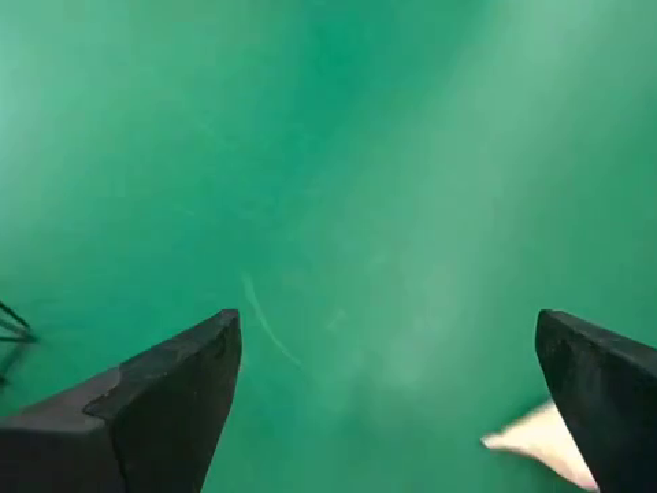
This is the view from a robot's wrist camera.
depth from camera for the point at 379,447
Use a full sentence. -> From the viewpoint of this photo, the point at 379,447 is 24.1 cm away.
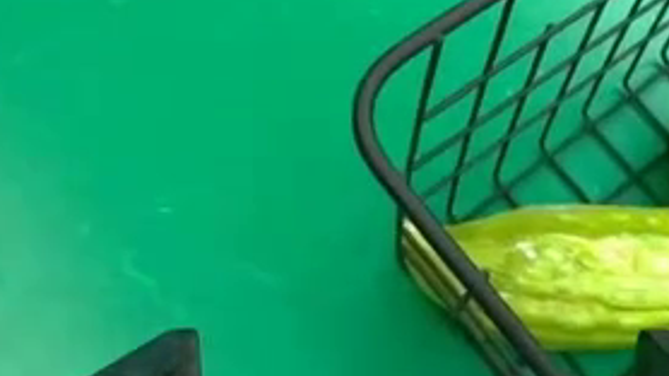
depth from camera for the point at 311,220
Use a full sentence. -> From the viewpoint of this photo, the point at 311,220 is 30.4 cm away.
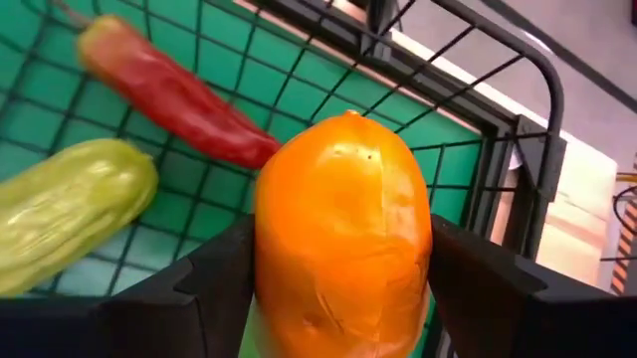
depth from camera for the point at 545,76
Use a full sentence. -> From the viewpoint of this photo, the point at 545,76 is 15.4 cm away.
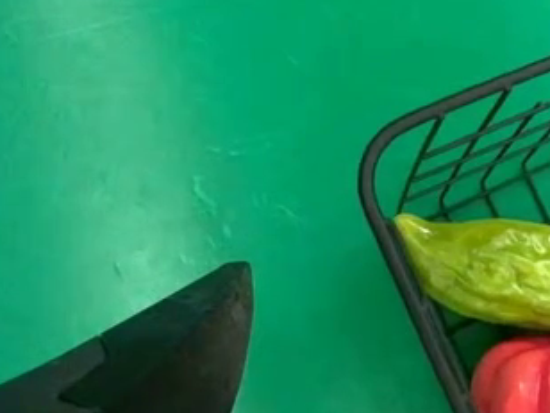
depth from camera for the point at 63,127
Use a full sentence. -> From the viewpoint of this photo, the point at 63,127 is 30.9 cm away.
